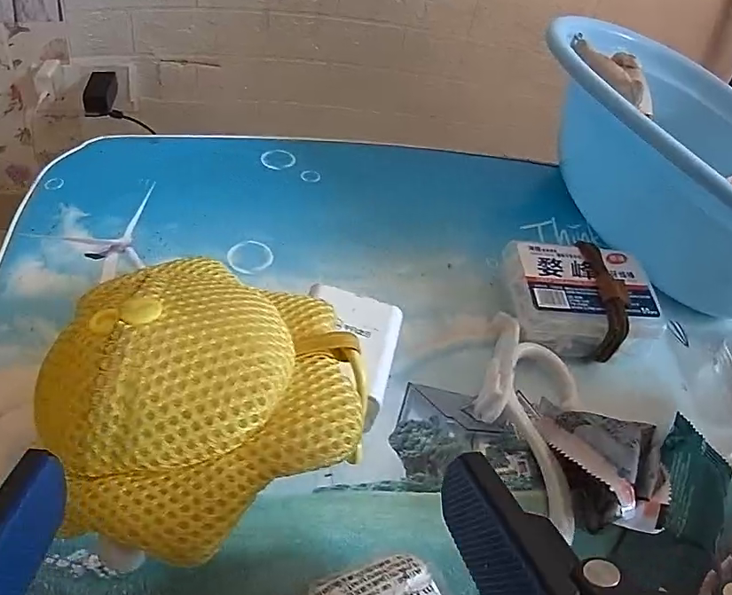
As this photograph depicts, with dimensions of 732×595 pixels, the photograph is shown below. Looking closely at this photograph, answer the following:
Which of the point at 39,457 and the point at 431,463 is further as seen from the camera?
the point at 431,463

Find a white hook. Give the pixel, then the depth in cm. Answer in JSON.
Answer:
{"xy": [525, 389], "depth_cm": 23.1}

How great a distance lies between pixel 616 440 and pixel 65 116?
34.47 inches

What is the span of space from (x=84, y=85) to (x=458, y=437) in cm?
77.6

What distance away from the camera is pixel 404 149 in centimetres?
33.7

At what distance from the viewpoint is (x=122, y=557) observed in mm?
147

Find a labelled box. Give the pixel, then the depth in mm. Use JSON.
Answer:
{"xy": [579, 285], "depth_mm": 241}

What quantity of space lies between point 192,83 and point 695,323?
2.395 feet

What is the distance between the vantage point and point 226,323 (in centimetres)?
14.6

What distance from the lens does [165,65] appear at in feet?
2.358

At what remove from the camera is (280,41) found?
719mm

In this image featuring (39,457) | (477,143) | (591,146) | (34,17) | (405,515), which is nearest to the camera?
(39,457)

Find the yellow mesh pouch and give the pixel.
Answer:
[192,397]

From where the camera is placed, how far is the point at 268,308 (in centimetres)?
16.5

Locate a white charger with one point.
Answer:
(358, 327)

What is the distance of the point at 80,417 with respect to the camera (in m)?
0.120

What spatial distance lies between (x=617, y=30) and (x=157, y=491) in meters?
0.429

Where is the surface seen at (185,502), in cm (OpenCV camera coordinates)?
(-4.1, 4.9, 11.8)

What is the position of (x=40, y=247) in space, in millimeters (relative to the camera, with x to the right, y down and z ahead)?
(-154, -25, 226)

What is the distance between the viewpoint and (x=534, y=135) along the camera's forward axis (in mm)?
885

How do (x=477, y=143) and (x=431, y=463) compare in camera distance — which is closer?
(x=431, y=463)
